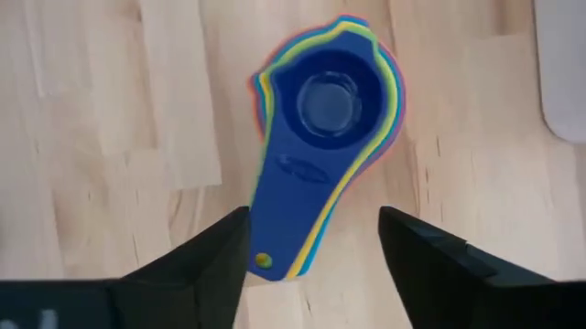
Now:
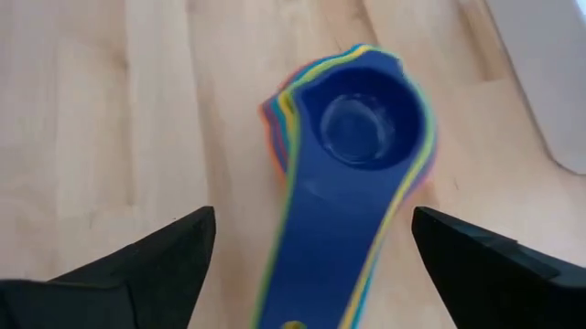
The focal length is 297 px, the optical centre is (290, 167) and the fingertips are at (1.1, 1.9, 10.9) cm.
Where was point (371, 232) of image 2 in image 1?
[322, 201]
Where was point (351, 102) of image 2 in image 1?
[327, 79]
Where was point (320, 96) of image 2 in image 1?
[296, 76]
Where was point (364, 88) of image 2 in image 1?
[339, 67]
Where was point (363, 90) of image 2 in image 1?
[338, 69]
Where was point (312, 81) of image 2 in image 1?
[289, 64]
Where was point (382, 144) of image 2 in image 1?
[350, 119]
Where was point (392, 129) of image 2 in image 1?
[360, 106]
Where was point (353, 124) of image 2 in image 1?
[327, 99]
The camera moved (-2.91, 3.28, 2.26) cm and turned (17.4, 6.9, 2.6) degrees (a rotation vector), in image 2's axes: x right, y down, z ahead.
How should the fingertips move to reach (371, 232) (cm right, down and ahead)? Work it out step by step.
Same point in image 1: (322, 201)
Lens distortion: small
Without the rotation = (322, 201) rotated by (-17.4, -6.9, -2.6) degrees = (291, 297)
Parallax in x = 291 - 371 = -80 px
Pixels from centre = 291 - 290 = 1 px
Depth = (focal length * move right - pixels from centre * move ahead) / parallax = (297 * (-2.91) - 1 * 2.26) / (-80) = (-864.27 - 2.26) / (-80) = -866.53 / (-80) = 10.8 cm
Right of the camera = (x - centre x) * depth / focal length = (371 - 290) * 10.8 / 297 = 2.9 cm
Down from the camera = (y - centre y) * depth / focal length = (232 - 167) * 10.8 / 297 = 2.4 cm
Offset = (right, down, depth) - fingertips = (2.9, 2.4, 10.8) - (1.1, 1.9, 10.9) = (1.8, 0.5, -0.1) cm
If I closed now, would that point be between the fingertips? yes
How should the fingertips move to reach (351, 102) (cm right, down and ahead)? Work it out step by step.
Same point in image 1: (327, 79)
Lens distortion: small
Without the rotation = (327, 79) rotated by (-17.4, -6.9, -2.6) degrees = (288, 171)
Parallax in y = 171 - 102 = 69 px
Pixels from centre = 171 - 167 = 4 px
Depth = (focal length * move down - pixels from centre * move ahead) / parallax = (297 * 3.28 - 4 * 2.26) / 69 = (974.16 - 9.04) / 69 = 965.12 / 69 = 14.0 cm
Right of the camera = (x - centre x) * depth / focal length = (351 - 290) * 14.0 / 297 = 2.9 cm
Down from the camera = (y - centre y) * depth / focal length = (102 - 167) * 14.0 / 297 = -3.1 cm
Offset = (right, down, depth) - fingertips = (2.9, -3.1, 14.0) - (1.1, 1.9, 10.9) = (1.8, -5.0, 3.1) cm
If I closed now, would that point be between the fingertips? no
